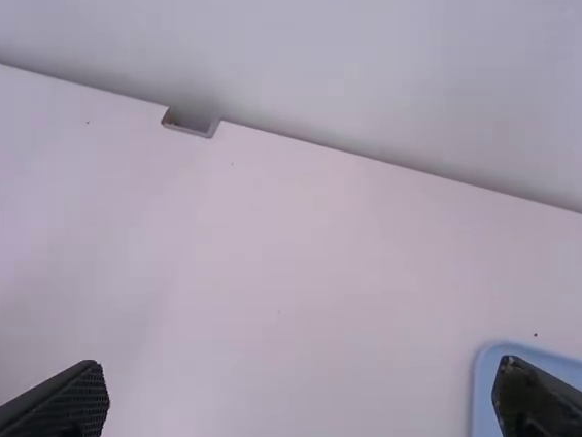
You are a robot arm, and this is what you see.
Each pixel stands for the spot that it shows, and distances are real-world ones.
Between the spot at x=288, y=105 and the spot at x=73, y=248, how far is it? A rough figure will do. About 277 mm
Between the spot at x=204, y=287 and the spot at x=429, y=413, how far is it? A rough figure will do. About 231 mm
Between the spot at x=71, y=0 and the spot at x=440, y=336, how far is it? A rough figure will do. About 511 mm
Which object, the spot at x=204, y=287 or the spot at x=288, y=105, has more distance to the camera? The spot at x=288, y=105
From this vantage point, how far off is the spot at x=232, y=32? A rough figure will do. About 416 mm
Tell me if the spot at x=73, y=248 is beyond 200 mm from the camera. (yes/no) Yes
